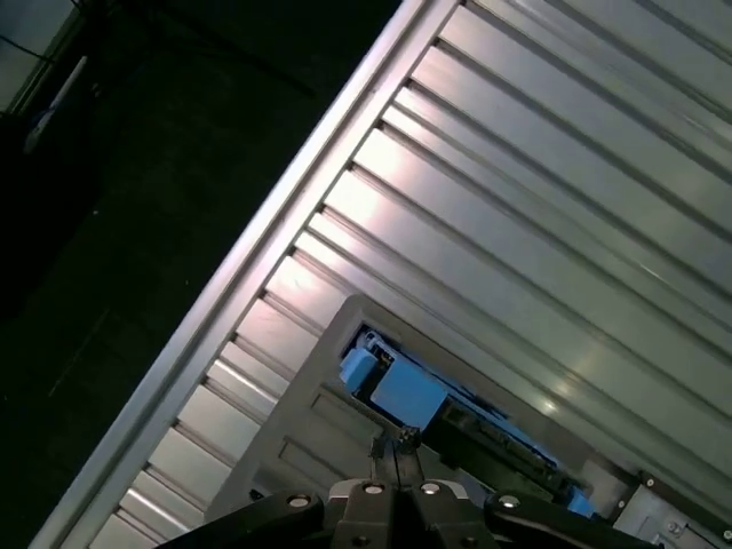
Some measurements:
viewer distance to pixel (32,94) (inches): 41.7
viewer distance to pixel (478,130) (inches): 13.8
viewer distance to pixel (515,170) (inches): 13.8
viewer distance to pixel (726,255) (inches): 13.6
